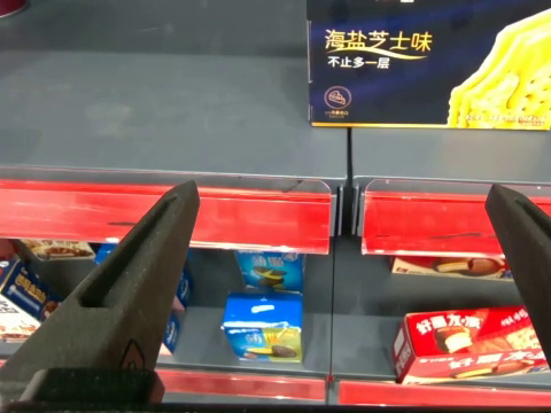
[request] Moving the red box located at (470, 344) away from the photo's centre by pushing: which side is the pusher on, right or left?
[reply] Left
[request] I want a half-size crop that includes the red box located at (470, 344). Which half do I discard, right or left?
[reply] Left
